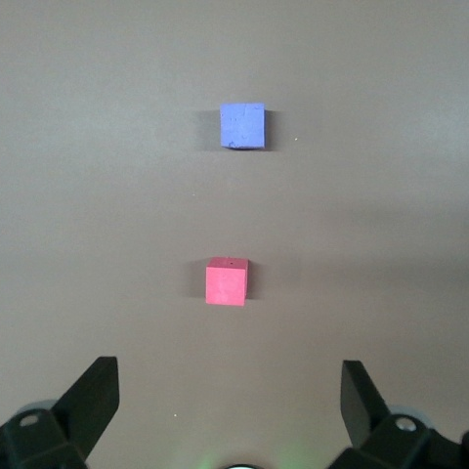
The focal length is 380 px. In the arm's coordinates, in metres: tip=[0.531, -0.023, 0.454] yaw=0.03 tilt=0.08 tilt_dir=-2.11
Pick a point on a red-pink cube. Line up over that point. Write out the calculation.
Red-pink cube: at (227, 281)
Where the gripper would land: (259, 233)
Gap right in the picture: about -0.049 m
Gap up in the picture: about -0.067 m
Picture right, in the arm's axes = (cos(yaw), sin(yaw)) = (cos(0.03), sin(0.03)) = (1.000, 0.030)
Picture up, in the arm's axes = (-sin(yaw), cos(yaw)) = (-0.030, 1.000)
Move = gap right * picture right + gap up * picture up = -0.049 * (1.000, 0.030) + (-0.067) * (-0.030, 1.000) = (-0.047, -0.068) m
New position = tip + move = (0.531, -0.023) + (-0.047, -0.068) = (0.484, -0.091) m
Length of the move = sqrt((-0.047)^2 + (-0.068)^2) = 0.083 m
Lined up before the move (within 0.02 m)? 0.083 >= 0.02, so no
